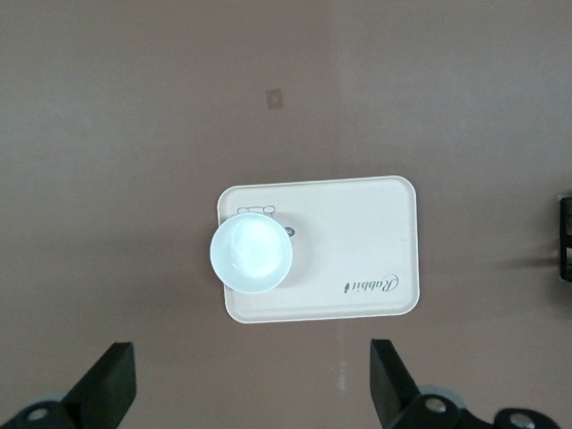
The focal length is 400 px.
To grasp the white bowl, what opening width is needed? around 4.7 in
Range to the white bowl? around 24.2 in
